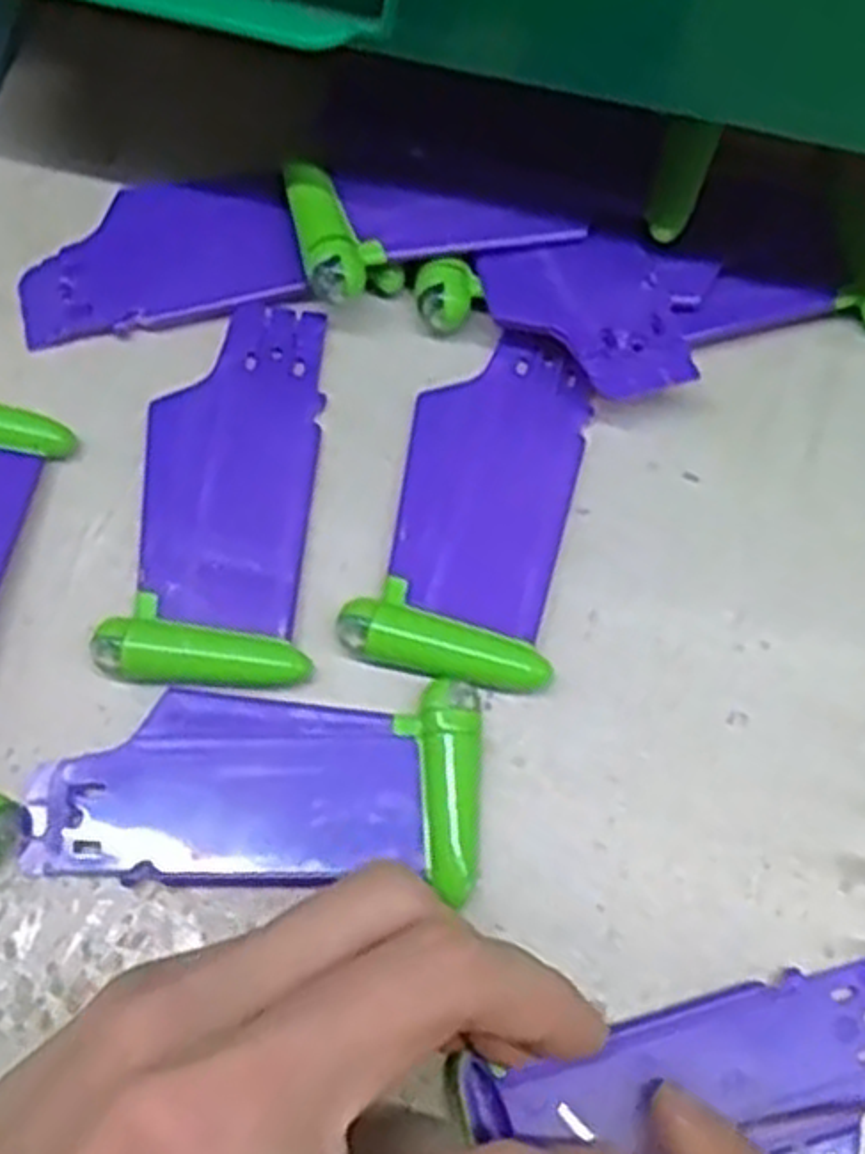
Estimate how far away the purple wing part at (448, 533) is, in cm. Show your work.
Edges: (511, 331), (459, 682)
Physical span ≈ 7.7 cm
Apparent span = √((511 − 459)² + (682 − 331)²) = 355 px
Focal length ≈ 1220 px
Distance = focal length × physical span / apparent span = 1220 × 7.7 / 355 = 26.5 cm
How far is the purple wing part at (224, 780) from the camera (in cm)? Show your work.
Edges: (33, 780), (479, 814)
Physical span ≈ 9.0 cm
Apparent span = √((479 − 33)² + (814 − 780)²) = 447 px
Distance = focal length × physical span / apparent span = 1220 × 9.0 / 447 = 24.6 cm
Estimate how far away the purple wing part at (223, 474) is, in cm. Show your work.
Edges: (243, 308), (226, 687)
Physical span ≈ 8.3 cm
Apparent span = √((243 − 226)² + (687 − 308)²) = 379 px
Distance = focal length × physical span / apparent span = 1220 × 8.3 / 379 = 26.7 cm
